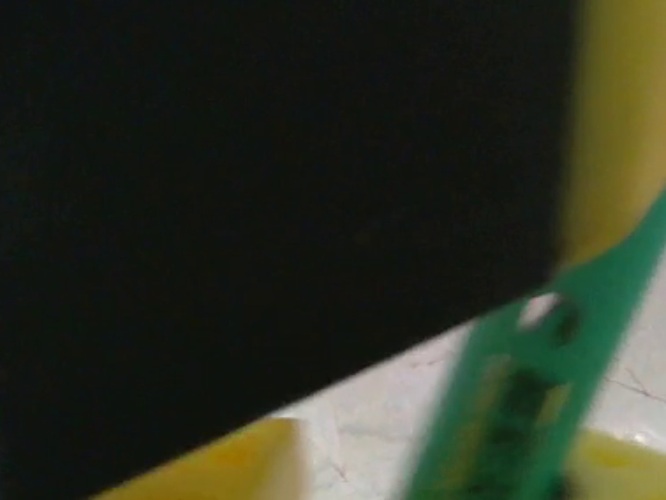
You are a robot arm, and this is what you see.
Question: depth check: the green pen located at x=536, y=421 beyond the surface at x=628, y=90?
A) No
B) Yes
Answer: B) Yes

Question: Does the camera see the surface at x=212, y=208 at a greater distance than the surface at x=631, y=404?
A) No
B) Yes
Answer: A) No

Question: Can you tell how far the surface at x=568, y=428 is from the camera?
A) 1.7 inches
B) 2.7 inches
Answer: B) 2.7 inches

